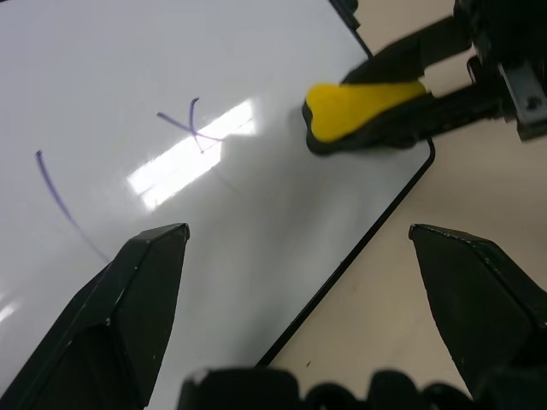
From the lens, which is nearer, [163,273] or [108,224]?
[163,273]

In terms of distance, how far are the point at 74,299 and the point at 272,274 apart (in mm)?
114

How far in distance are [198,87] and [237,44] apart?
0.037m

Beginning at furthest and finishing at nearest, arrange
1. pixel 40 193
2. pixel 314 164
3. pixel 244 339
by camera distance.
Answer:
pixel 314 164 > pixel 244 339 > pixel 40 193

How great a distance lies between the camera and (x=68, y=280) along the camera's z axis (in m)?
0.133

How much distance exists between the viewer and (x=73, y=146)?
142 mm

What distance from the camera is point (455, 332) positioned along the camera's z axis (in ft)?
0.262

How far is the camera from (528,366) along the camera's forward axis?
0.062 m

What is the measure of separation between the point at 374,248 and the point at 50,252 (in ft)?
0.540

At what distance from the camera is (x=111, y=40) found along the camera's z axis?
15.7 cm

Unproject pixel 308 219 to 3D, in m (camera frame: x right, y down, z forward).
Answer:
(0.020, 0.007, 0.185)

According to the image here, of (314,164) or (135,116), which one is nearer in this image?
(135,116)

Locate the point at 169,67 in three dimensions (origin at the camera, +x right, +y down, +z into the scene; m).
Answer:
(-0.051, -0.070, 0.166)

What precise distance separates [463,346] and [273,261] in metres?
0.105

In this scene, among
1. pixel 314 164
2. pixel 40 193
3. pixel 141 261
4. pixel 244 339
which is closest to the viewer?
pixel 141 261

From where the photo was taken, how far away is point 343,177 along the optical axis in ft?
0.658

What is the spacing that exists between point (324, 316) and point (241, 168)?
0.089m

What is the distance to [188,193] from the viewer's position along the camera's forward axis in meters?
0.159

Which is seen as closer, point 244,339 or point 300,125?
point 244,339

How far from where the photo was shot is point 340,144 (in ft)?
0.600

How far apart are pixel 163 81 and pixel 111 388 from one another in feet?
0.463

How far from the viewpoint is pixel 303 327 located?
173 mm

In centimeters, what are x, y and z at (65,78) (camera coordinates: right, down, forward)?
(-9.1, -5.6, 14.5)
